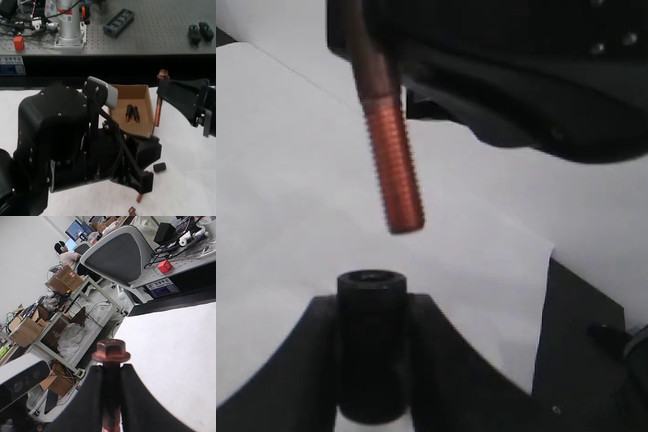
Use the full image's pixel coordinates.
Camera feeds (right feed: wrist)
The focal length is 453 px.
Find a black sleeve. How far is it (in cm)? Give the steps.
Position in the image: (372, 291)
Endpoints: (372, 270), (372, 424)
Size in pixels = 424 - 270 = 154 px
Real size: about 3.6 cm
Distance = focal length * real size / size in pixels = 453 * 3.6 / 154 = 10.6 cm
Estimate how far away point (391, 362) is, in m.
0.106
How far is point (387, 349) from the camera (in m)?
0.105
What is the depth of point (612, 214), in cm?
60.3
